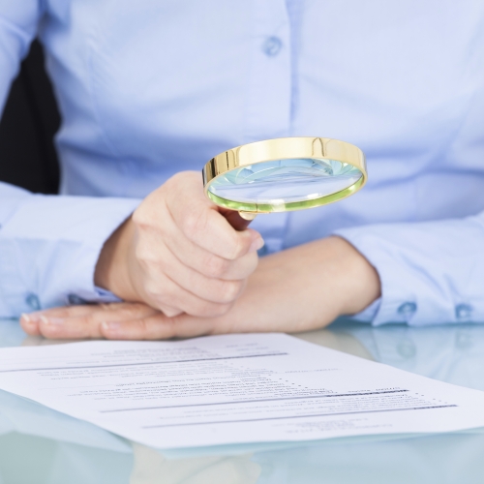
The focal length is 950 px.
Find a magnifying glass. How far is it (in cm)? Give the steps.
Position in the image: (284, 175)
Edges: (204, 183), (365, 166)
Size in pixels = sqrt((365 - 204)^2 + (183 - 166)^2) = 162 px
Physical size ≈ 9.4 cm
Depth = focal length * physical size / size in pixels = 950 * 9.4 / 162 = 55.1 cm
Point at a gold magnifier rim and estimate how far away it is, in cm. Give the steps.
Position in the image: (284, 154)
Edges: (202, 175), (365, 160)
Size in pixels = sqrt((365 - 202)^2 + (175 - 160)^2) = 164 px
Physical size ≈ 9.0 cm
Depth = focal length * physical size / size in pixels = 950 * 9.0 / 164 = 52.1 cm
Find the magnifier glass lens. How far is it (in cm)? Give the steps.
Position in the image: (286, 181)
Edges: (208, 189), (361, 173)
Size in pixels = sqrt((361 - 208)^2 + (189 - 173)^2) = 154 px
Physical size ≈ 9.1 cm
Depth = focal length * physical size / size in pixels = 950 * 9.1 / 154 = 56.1 cm
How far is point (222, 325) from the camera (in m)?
0.739
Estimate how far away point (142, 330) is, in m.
0.717
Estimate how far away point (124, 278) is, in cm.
76.6
